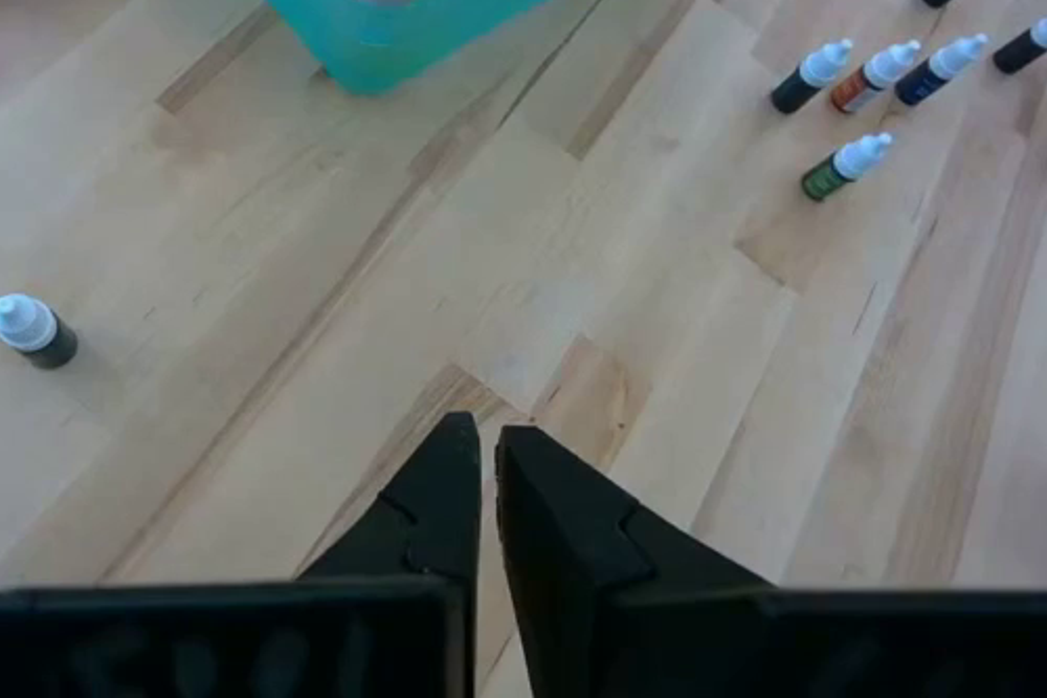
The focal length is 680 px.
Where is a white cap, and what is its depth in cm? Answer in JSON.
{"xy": [19, 313], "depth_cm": 22.6}
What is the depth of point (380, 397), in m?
0.28
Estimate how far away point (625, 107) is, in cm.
36.1
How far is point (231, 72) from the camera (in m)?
0.32
